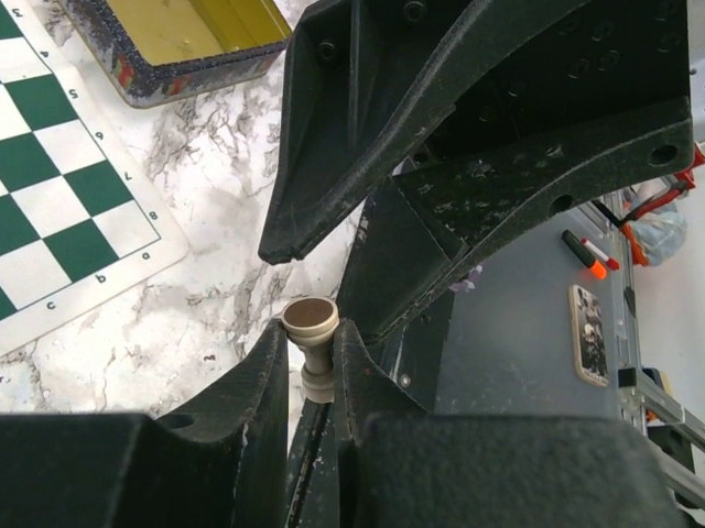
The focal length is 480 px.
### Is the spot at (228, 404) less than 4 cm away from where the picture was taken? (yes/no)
No

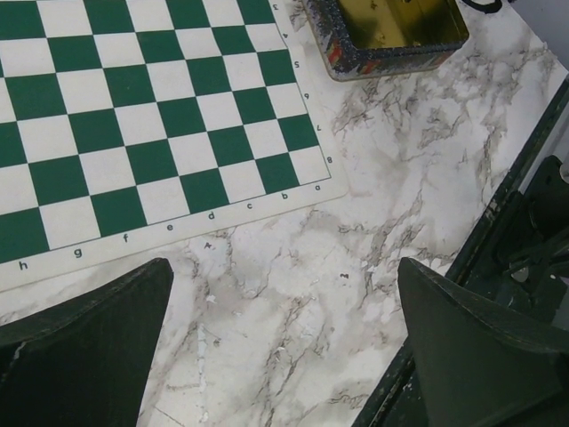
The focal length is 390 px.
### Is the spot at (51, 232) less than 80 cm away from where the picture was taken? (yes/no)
Yes

